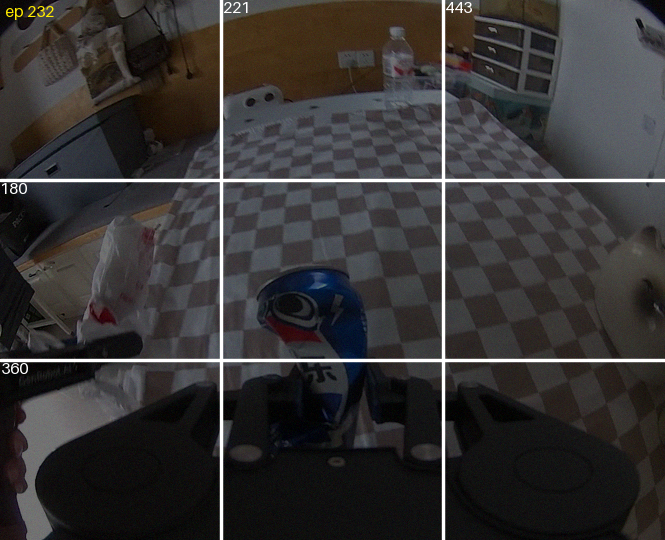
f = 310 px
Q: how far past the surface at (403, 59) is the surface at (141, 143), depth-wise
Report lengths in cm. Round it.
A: 60
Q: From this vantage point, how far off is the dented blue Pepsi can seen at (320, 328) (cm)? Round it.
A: 11
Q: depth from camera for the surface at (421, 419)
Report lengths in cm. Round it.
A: 7
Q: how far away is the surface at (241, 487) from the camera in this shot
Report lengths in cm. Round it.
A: 5
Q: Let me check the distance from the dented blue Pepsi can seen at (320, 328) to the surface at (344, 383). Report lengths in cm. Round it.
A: 2
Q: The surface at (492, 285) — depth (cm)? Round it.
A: 30
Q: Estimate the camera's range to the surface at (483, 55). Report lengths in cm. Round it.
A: 86
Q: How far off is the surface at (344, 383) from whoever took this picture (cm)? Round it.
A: 11
